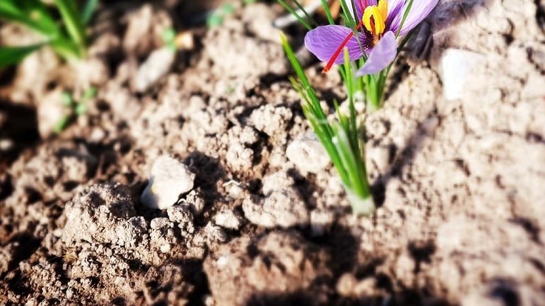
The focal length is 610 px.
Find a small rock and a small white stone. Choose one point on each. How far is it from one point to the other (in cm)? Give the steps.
Small rock: pixel (277, 210), depth ≈ 15.6 cm
Small white stone: pixel (166, 183), depth ≈ 16.8 cm
Difference in the image plane ≈ 3.1 cm
Depth difference = 16.8 - 15.6 = 1.2 cm
Total distance = sqrt(difference in the image plane^2 + depth difference^2) = sqrt(3.1^2 + 1.2^2) = 3.3 cm
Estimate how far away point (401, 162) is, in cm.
16.0
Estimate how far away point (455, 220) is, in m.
0.143
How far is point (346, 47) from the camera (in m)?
0.152
